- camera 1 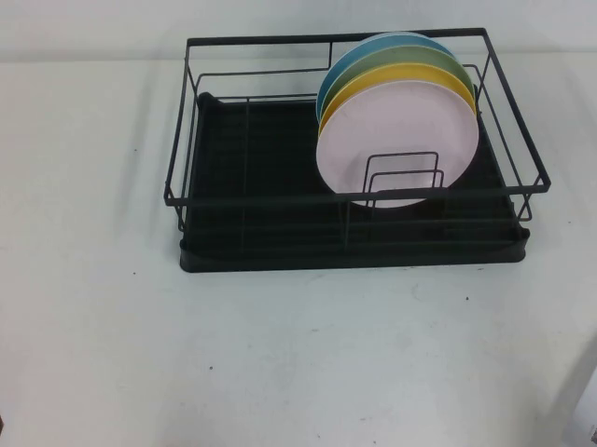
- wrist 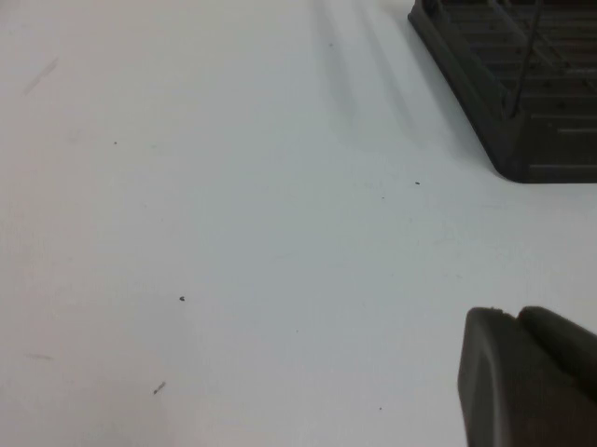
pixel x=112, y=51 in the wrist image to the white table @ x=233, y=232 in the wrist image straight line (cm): 31.1
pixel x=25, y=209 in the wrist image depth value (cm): 37.7
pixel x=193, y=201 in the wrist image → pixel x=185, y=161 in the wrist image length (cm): 5.0
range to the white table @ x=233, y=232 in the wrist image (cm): 35.3
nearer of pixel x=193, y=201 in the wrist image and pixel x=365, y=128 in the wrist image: pixel x=193, y=201 in the wrist image
